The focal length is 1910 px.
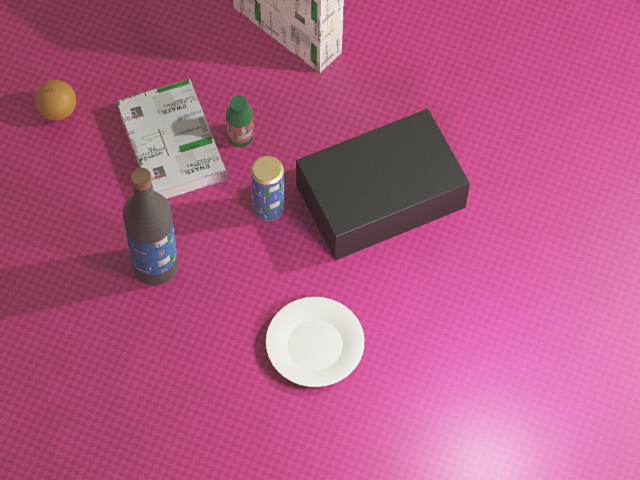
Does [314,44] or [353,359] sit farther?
[314,44]

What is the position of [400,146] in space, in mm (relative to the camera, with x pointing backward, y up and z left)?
(-3155, 155, -133)

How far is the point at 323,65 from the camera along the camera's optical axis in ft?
10.866

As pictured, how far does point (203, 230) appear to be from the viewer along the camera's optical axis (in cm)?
317.9

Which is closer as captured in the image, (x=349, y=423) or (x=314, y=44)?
(x=349, y=423)

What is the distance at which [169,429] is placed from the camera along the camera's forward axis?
3016 mm

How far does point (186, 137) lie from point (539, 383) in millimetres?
723

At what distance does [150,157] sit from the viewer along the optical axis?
3.205 m

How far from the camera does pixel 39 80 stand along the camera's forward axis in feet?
10.861

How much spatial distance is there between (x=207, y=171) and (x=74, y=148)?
24.0 cm

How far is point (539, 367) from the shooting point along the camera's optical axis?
307.1 cm

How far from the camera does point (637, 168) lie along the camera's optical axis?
3.241 m

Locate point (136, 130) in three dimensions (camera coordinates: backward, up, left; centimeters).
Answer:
(-322.9, 18.5, 31.0)

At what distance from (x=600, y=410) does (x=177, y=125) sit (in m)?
0.854

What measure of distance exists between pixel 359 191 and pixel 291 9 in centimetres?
34.7

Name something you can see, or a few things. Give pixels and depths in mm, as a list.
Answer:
- bottle [149, 232]: 2965 mm
- book [172, 139]: 3221 mm

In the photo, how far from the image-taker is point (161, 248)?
9.922ft
